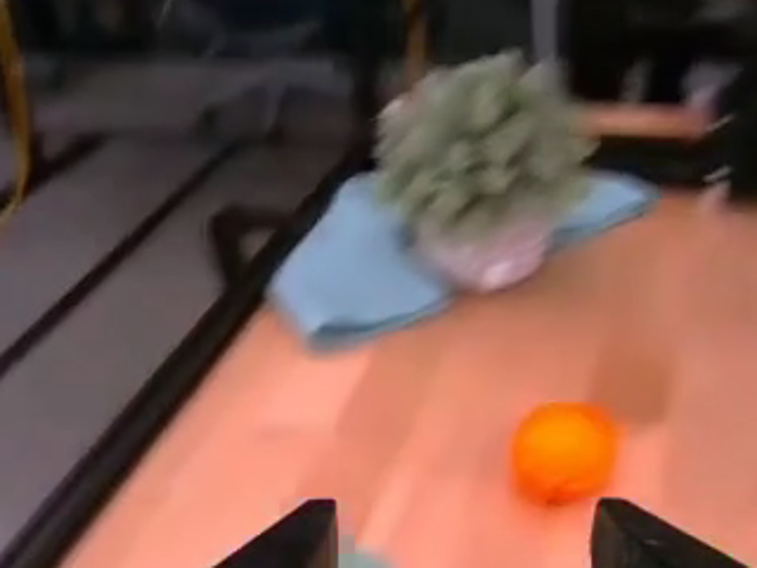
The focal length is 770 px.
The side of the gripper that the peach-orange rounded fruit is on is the right.
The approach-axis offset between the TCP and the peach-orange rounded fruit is 0.256 meters.
